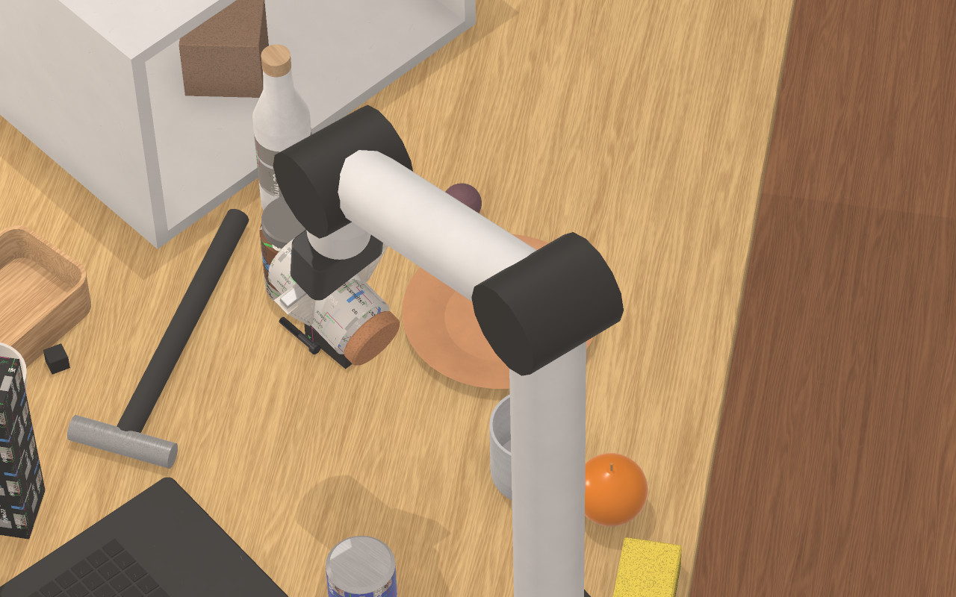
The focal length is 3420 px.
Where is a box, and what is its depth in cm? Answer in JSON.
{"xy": [226, 52], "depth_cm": 368.6}
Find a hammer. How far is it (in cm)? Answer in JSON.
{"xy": [163, 361], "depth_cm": 350.7}
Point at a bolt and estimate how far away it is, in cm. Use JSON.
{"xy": [301, 336], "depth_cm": 354.3}
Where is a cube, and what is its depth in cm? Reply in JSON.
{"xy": [56, 359], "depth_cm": 351.6}
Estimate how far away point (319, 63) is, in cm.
377.1
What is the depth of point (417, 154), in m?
3.708
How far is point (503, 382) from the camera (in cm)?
349.6
